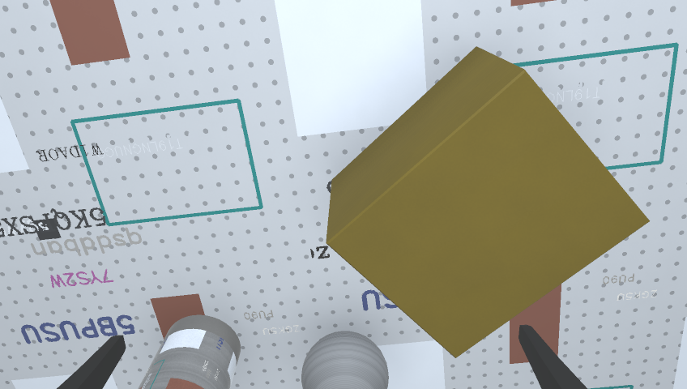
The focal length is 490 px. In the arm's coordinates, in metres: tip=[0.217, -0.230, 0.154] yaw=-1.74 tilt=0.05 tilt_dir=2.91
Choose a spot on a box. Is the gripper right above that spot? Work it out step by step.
Box: pixel (476, 203)
Going straight down, the gripper lands at: (337, 137)
Offset right in the image ≈ 0.062 m
Offset up in the image ≈ -0.008 m
Image right, in the arm's axes = (cos(yaw), sin(yaw)) = (cos(-1.74), sin(-1.74)) = (-0.168, -0.986)
Image up, in the arm's axes = (-sin(yaw), cos(yaw)) = (0.986, -0.168)
Move = offset right · image right + offset up · image up = 0.062 · (-0.168, -0.986) + (-0.008) · (0.986, -0.168) = (-0.018, -0.060) m
Target = tip + move = (0.217, -0.230) + (-0.018, -0.060) = (0.199, -0.290) m
Length of the move = √((-0.018)² + (-0.060)²) = 0.063 m
Lined up (within 0.02 m)? 0.063 ≥ 0.02, so no
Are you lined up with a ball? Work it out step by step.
Ball: pixel (344, 363)
Going straight down, the gripper lands at: (337, 137)
Offset right in the image ≈ 0.000 m
Offset up in the image ≈ -0.129 m
Image right, in the arm's axes = (cos(yaw), sin(yaw)) = (cos(-1.74), sin(-1.74)) = (-0.168, -0.986)
Image up, in the arm's axes = (-sin(yaw), cos(yaw)) = (0.986, -0.168)
Move = offset right · image right + offset up · image up = 0.000 · (-0.168, -0.986) + (-0.129) · (0.986, -0.168) = (-0.127, 0.022) m
Target = tip + move = (0.217, -0.230) + (-0.127, 0.022) = (0.090, -0.208) m
Length of the move = √((-0.127)² + 0.022²) = 0.129 m
Lined up (within 0.02 m)? 0.129 ≥ 0.02, so no
